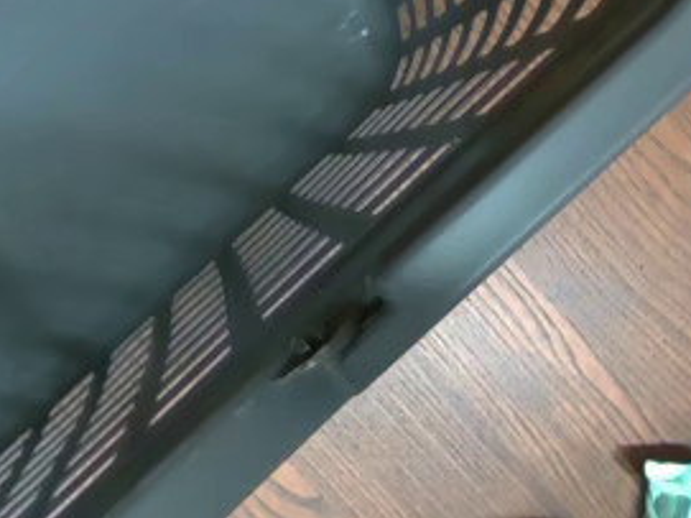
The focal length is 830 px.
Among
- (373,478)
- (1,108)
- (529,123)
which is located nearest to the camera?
(529,123)

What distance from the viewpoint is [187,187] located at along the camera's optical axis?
1.317 feet

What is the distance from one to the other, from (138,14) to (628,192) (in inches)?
10.78

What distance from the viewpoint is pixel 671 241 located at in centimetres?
45.9

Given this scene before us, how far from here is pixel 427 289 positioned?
0.16m

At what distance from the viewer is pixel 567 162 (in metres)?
0.16

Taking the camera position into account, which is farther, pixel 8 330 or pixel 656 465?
pixel 656 465

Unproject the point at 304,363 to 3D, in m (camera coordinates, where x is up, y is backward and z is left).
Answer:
(-0.020, -0.162, 0.008)

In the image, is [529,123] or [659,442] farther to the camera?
[659,442]

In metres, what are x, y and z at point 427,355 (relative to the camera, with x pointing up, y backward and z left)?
(-0.052, -0.444, -0.044)

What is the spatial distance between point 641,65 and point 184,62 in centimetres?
27.9

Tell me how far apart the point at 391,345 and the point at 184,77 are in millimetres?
274

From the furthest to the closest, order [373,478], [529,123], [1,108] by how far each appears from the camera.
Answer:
[373,478] > [1,108] > [529,123]

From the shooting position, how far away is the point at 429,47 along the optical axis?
1.184 ft

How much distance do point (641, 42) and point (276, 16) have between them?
0.27 meters

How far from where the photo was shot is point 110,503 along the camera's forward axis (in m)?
0.17

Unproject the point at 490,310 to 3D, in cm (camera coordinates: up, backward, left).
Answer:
(-2.8, -44.7, -7.9)

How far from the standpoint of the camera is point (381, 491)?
1.461ft

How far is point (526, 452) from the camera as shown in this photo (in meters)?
0.45

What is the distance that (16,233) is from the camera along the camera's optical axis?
15.56 inches

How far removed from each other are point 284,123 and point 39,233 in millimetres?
125

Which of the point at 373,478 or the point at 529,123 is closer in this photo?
the point at 529,123

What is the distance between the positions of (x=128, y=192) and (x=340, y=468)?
179 mm
